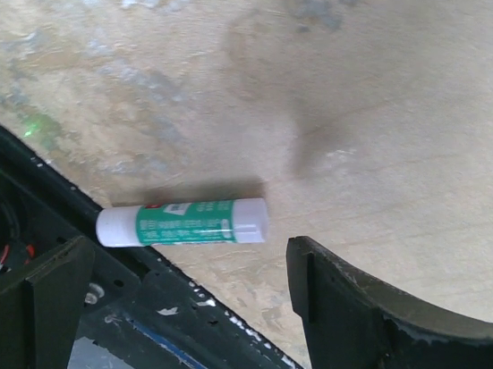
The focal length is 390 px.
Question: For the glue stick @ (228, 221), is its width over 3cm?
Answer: Nope

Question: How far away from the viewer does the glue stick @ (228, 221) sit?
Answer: The distance between the lens and the glue stick @ (228, 221) is 16.6cm.

